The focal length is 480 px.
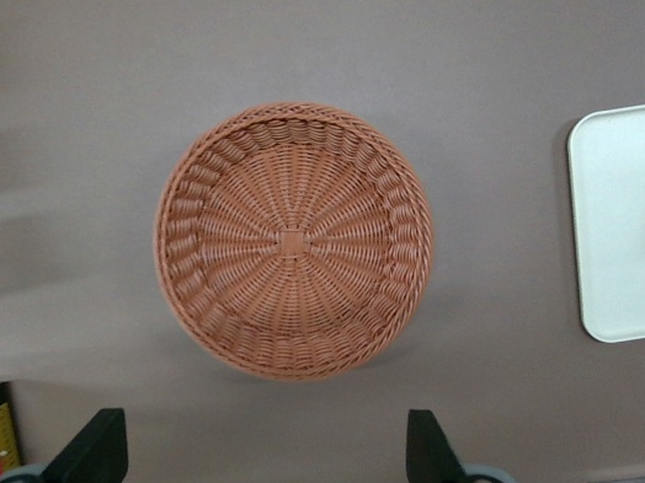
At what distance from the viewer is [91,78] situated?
53.8cm

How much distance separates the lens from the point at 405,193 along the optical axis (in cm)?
50.7

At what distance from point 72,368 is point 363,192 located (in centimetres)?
40.8

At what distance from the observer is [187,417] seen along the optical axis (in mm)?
567

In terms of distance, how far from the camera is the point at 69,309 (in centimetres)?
55.5

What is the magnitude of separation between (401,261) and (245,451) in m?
0.30

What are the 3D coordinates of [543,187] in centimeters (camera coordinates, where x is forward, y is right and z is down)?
(55.7, 25.3, -6.1)

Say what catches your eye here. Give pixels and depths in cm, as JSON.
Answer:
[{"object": "tray", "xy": [629, 226], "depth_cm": 56.1}, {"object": "reddish-brown wicker basket", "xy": [293, 240], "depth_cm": 54.1}]

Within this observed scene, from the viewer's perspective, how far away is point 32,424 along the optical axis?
564 mm

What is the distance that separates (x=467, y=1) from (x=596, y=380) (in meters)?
0.47

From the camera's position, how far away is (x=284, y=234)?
540 mm

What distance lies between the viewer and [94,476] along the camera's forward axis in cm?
12.1

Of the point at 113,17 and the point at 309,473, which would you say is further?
the point at 309,473

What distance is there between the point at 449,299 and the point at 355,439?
206 mm

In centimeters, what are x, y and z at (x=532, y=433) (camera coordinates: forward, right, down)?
(57.7, 25.5, 23.4)

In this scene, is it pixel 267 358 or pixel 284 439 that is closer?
pixel 267 358

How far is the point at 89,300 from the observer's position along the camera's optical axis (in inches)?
21.86
